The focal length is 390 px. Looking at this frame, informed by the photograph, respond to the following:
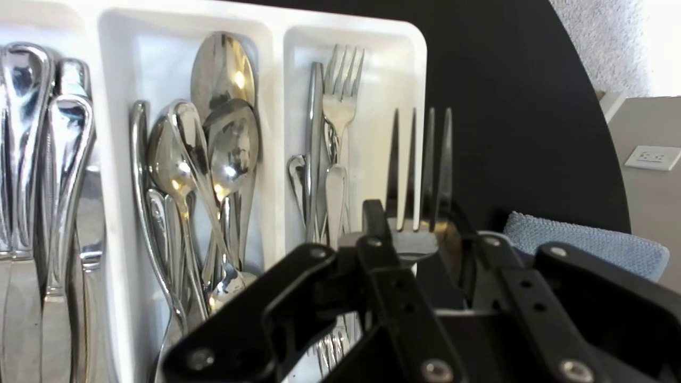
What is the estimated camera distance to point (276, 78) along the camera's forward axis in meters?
0.23

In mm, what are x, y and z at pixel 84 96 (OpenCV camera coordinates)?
(-149, -55, 225)

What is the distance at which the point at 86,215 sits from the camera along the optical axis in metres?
0.24

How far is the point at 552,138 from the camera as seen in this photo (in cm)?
35.9

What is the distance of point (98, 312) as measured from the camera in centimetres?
24.8

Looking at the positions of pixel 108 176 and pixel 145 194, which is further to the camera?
pixel 145 194

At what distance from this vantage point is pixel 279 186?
0.806 feet

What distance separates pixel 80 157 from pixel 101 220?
0.04 meters

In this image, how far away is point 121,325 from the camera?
8.76 inches

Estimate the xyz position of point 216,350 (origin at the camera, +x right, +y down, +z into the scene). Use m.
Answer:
(-0.027, 0.033, 0.083)

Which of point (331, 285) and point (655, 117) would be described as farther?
point (655, 117)

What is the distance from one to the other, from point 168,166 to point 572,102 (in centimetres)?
34.7

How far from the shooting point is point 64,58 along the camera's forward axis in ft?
0.73

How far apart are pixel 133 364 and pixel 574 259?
0.24 metres

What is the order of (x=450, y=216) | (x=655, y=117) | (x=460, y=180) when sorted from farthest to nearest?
(x=655, y=117) > (x=460, y=180) > (x=450, y=216)

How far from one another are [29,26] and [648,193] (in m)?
1.28

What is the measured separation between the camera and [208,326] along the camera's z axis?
3.52 inches
